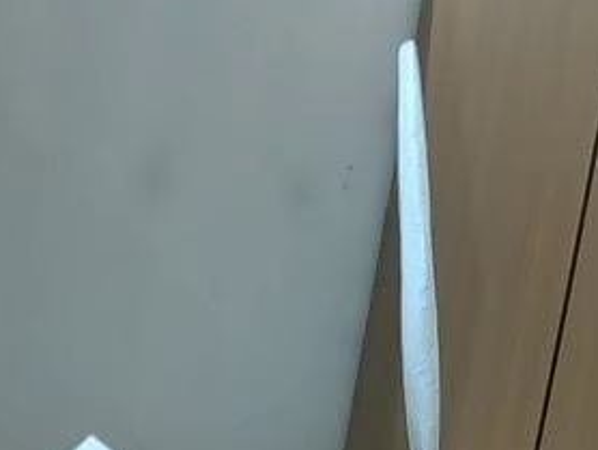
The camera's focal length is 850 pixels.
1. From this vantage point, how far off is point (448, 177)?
about 800 mm
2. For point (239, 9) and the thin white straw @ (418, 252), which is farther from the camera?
point (239, 9)
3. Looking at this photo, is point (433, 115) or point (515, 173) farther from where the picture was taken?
point (433, 115)
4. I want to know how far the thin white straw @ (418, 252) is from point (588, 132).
about 473 mm
